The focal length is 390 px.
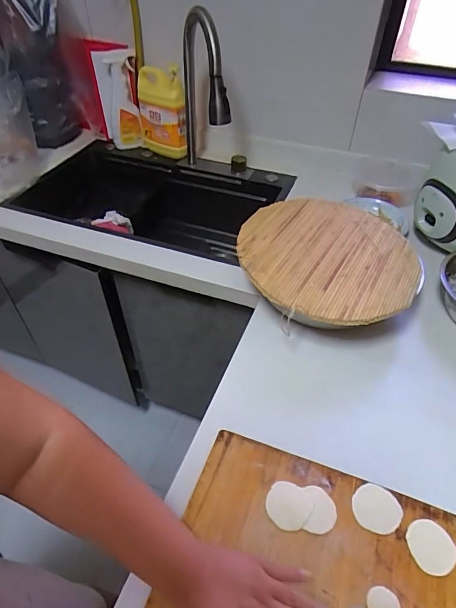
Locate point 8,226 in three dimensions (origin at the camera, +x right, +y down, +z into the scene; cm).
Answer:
(-53.8, -18.9, 96.6)

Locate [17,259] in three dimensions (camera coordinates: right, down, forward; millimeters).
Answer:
(-602, -128, 1125)

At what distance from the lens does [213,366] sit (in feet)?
3.494

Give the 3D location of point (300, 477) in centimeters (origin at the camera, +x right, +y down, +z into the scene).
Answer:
(9.4, 22.5, 50.1)

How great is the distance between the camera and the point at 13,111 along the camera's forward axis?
0.997 metres

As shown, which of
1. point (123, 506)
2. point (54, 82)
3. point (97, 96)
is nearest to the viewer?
point (123, 506)

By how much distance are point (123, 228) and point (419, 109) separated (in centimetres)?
83.2

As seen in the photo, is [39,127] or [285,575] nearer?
[285,575]

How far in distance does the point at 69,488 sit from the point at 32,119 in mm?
1085

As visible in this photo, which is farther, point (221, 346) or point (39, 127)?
point (39, 127)

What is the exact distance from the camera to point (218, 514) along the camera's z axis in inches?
18.78

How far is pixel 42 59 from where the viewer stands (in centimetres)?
105.5

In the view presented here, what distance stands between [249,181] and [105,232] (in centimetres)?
45.0

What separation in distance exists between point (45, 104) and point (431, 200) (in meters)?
1.034

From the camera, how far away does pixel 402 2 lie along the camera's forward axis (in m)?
0.905

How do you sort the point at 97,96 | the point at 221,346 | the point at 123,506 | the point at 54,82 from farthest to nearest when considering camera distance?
the point at 97,96
the point at 54,82
the point at 221,346
the point at 123,506

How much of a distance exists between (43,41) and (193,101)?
41.6cm

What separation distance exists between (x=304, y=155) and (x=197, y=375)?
2.418 ft

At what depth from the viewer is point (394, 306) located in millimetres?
612

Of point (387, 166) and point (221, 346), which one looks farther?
point (387, 166)

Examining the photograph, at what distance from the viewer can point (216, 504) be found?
19.07 inches

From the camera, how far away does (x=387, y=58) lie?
1.055 meters

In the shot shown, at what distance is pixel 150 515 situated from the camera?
0.367 m
